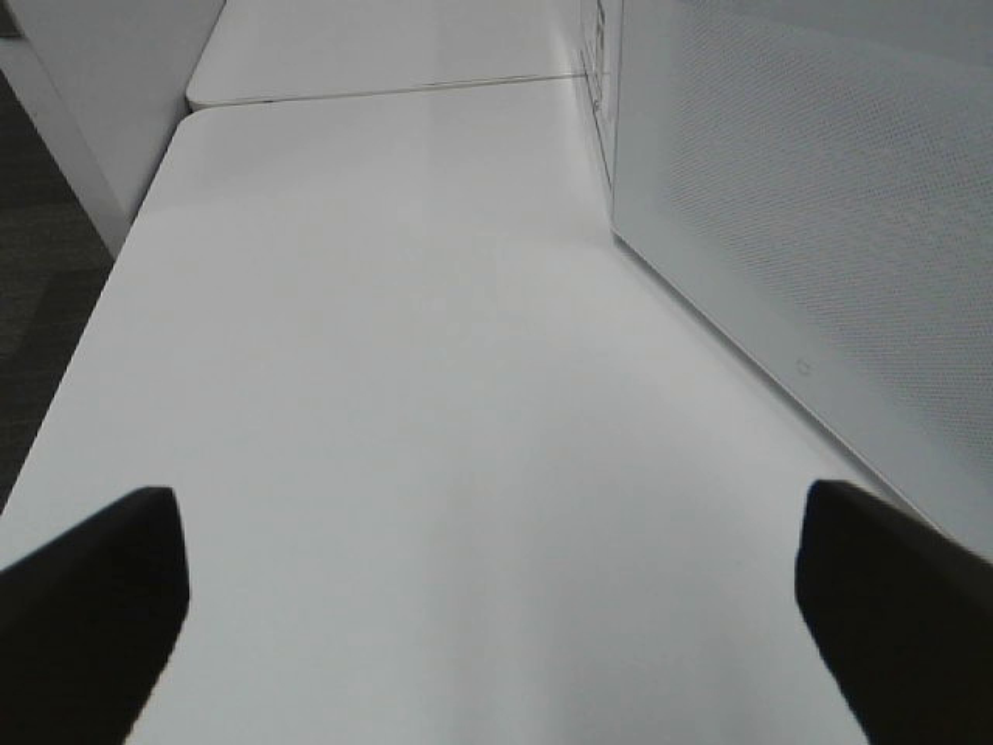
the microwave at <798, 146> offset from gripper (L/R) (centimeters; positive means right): 14
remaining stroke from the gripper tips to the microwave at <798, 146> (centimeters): 25
